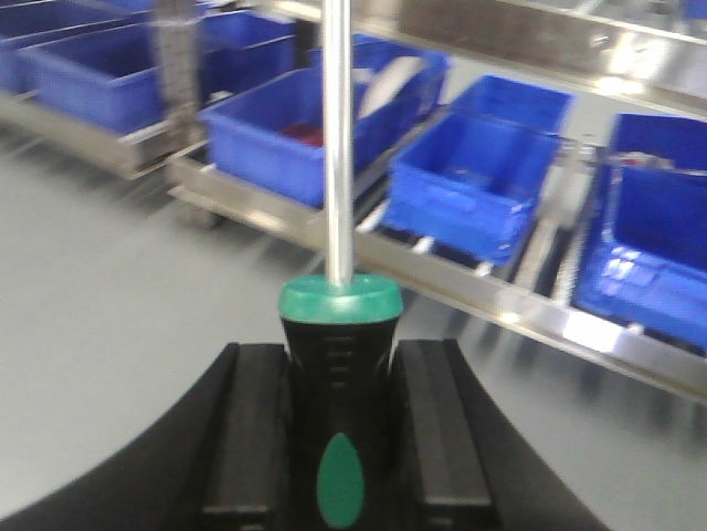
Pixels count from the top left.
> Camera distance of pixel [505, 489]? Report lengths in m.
0.08 m
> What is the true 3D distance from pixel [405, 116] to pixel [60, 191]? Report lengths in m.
1.17 m
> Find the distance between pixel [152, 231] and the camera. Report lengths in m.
1.73 m
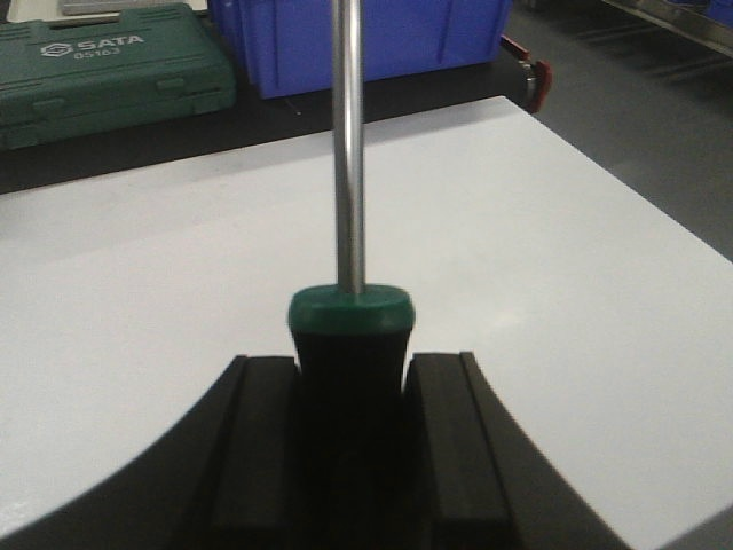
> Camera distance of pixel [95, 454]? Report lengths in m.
0.48 m
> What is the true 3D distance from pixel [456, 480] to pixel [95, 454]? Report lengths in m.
0.49 m
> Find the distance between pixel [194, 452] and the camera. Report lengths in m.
0.08 m
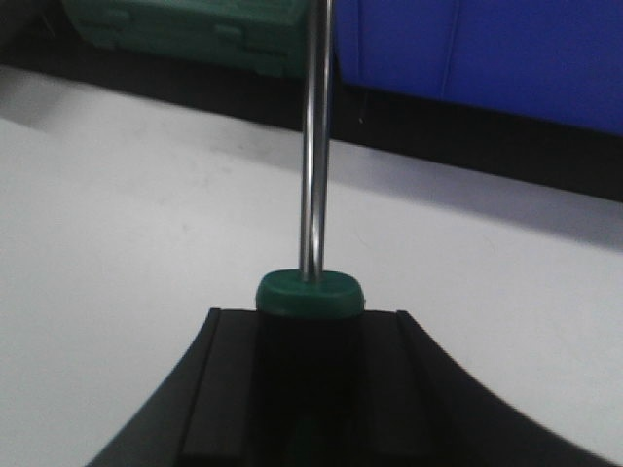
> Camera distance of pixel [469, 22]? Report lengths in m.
0.47 m
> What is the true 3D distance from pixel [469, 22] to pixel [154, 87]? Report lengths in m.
0.41 m
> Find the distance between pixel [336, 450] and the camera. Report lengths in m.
0.09 m
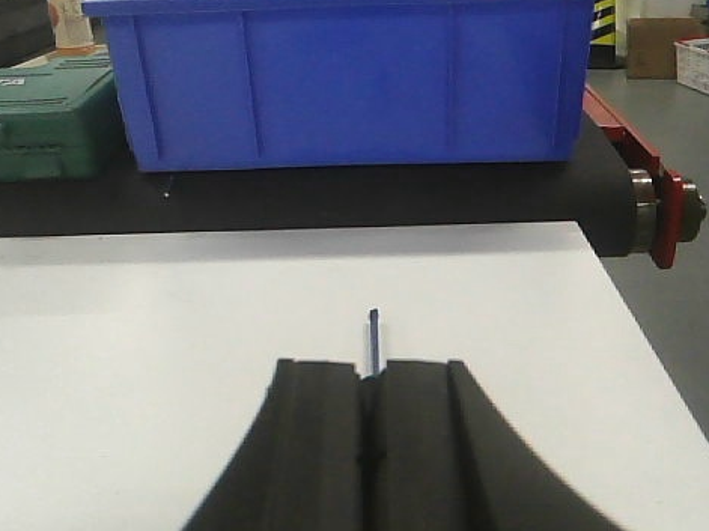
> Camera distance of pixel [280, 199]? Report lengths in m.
0.72 m
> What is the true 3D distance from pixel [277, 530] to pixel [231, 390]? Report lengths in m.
0.42 m
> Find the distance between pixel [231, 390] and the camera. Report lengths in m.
0.49 m
